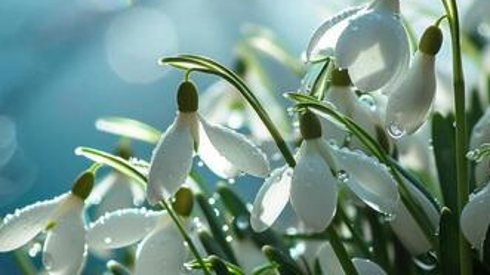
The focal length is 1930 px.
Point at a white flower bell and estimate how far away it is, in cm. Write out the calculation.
Location: (321, 182)
Edges: (256, 195), (387, 170)
Size in the image = sqrt((387 - 256)^2 + (195 - 170)^2) = 133 px
Real size: about 2.9 cm
Distance from the camera = focal length * real size / size in the image = 1930 * 2.9 / 133 = 42.1 cm
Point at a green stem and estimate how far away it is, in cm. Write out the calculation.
Location: (240, 87)
Edges: (179, 55), (293, 155)
Size in the image = sqrt((293 - 179)^2 + (155 - 55)^2) = 152 px
Real size: about 3.4 cm
Distance from the camera = focal length * real size / size in the image = 1930 * 3.4 / 152 = 43.2 cm
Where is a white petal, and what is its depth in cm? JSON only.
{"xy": [373, 46], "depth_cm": 41.4}
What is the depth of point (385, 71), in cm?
41.5
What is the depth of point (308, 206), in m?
0.416
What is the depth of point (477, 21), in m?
0.642
